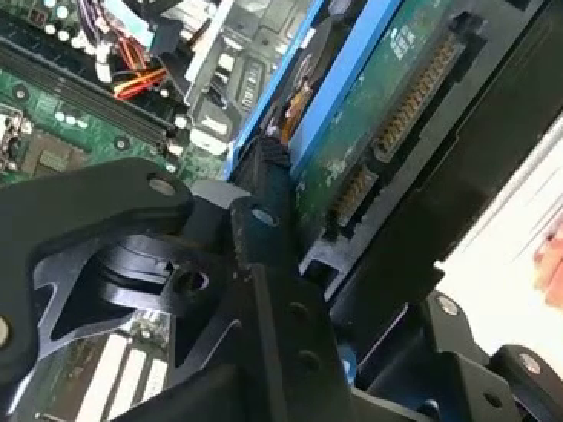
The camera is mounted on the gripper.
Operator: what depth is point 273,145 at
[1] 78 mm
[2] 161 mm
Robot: 2
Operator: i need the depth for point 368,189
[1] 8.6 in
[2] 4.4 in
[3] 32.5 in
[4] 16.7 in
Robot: 2
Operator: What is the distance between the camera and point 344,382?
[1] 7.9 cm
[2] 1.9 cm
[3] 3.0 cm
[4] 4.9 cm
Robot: 1
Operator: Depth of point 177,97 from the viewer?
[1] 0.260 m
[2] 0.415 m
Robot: 2
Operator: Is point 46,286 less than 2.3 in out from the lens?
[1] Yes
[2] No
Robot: 2
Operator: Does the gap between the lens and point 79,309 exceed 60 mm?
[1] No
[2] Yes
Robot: 2
